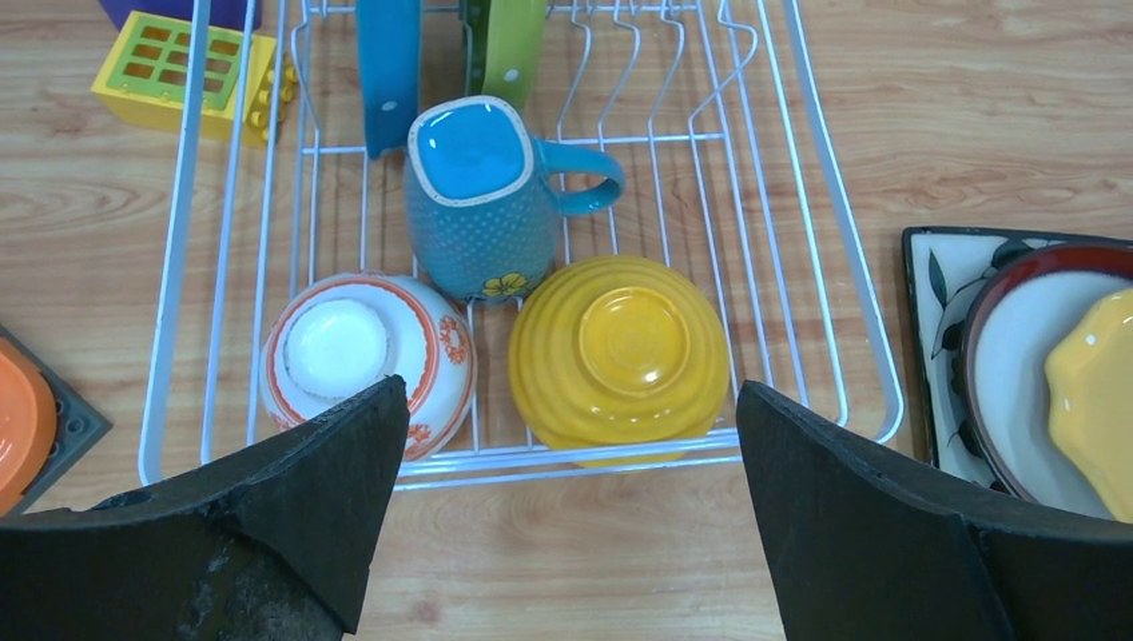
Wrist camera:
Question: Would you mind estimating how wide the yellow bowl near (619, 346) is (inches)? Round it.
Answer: Around 5 in

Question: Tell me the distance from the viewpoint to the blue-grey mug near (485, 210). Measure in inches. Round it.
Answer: Around 9 in

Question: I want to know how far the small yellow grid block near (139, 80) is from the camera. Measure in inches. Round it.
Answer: Around 14 in

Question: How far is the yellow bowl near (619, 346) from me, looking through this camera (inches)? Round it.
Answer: Around 11 in

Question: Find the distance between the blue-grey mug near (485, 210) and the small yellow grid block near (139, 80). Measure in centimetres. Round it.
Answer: Around 28 cm

